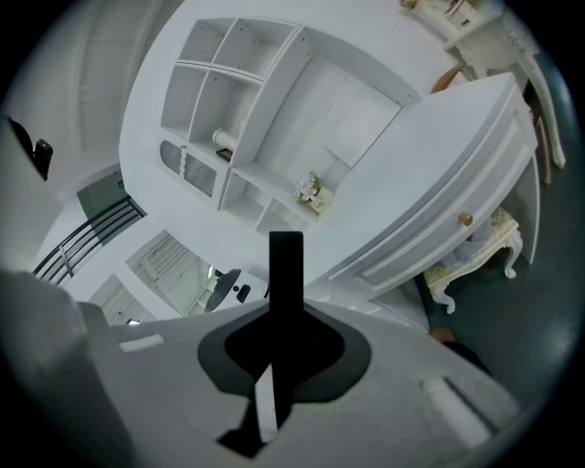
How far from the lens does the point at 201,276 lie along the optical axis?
15.182 ft

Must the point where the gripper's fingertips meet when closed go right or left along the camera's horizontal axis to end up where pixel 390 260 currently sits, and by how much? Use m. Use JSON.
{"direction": "right", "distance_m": 0.199}

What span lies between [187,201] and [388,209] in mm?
1539

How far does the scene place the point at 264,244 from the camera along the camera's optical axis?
3.869 ft

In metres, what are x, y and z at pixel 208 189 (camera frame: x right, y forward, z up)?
(-0.459, 0.689, 0.239)

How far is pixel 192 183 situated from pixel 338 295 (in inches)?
36.40

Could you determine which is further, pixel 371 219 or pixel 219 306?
pixel 219 306

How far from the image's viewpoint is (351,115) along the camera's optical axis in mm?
506

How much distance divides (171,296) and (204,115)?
4569 mm

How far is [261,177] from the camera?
667 mm

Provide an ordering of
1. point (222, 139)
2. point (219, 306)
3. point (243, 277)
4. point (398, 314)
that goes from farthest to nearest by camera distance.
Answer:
point (243, 277)
point (219, 306)
point (222, 139)
point (398, 314)

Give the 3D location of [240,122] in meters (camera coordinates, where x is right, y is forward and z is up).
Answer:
(-0.290, 0.651, 0.634)

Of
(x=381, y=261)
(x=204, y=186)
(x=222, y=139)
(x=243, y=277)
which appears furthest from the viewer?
(x=243, y=277)

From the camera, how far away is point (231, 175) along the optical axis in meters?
0.621

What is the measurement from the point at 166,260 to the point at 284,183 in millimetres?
3074

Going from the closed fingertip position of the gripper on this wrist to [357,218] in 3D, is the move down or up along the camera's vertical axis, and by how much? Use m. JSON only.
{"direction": "up", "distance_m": 0.085}

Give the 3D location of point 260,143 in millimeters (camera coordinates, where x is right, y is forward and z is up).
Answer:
(-172, 680, 496)

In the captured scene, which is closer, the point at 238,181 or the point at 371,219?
the point at 371,219

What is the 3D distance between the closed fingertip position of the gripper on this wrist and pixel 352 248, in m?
0.206

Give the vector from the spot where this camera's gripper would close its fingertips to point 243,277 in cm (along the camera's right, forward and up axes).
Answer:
(-41.3, 105.2, -34.8)

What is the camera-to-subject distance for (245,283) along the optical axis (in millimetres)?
1111

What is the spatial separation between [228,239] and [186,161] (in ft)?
2.704

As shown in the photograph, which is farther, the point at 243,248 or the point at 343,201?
the point at 243,248

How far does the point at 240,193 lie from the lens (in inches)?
34.66

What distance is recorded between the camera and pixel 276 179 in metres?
0.737

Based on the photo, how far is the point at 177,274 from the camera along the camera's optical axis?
290.1 cm

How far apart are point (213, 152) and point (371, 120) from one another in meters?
0.786
